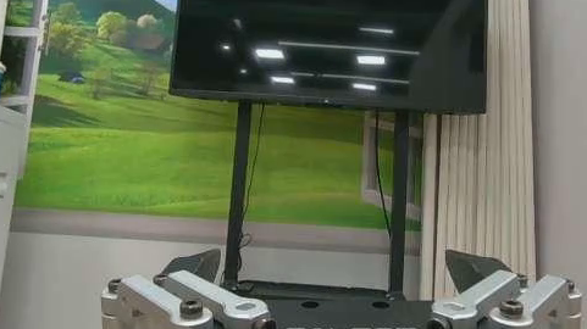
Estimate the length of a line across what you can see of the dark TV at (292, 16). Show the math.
Real size ≈ 94.4 cm
Opposite edges: (178, 10), (486, 28)
Size in pixels = sqrt((486 - 178)^2 + (28 - 10)^2) = 309 px
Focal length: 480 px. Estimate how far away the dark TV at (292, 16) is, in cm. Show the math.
Distance from the camera = focal length * real size / size in pixels = 480 * 94.4 / 309 = 146.6 cm
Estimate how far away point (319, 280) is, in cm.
161.5
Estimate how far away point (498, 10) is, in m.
1.621
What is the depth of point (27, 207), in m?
1.616
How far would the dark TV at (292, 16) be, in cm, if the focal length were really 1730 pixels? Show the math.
Distance from the camera = focal length * real size / size in pixels = 1730 * 94.4 / 309 = 528.5 cm
